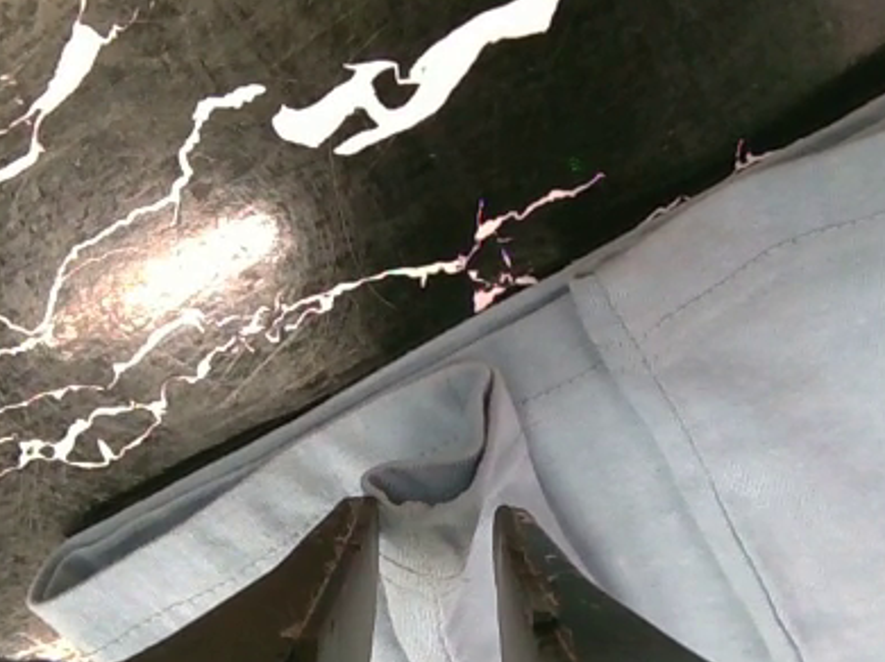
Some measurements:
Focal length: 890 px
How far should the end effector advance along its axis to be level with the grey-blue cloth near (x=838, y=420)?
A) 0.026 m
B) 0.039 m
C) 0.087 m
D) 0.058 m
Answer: B)
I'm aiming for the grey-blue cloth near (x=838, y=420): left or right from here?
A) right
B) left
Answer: A)
